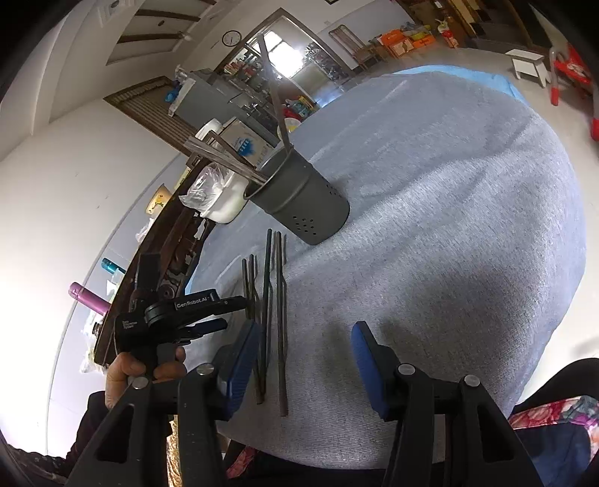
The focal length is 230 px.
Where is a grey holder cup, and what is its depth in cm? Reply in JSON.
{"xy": [296, 193], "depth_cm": 21.6}
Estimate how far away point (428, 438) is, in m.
0.043
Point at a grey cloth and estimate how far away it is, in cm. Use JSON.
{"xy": [458, 251], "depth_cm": 13.8}
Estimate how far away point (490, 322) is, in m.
0.100
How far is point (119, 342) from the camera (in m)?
0.154
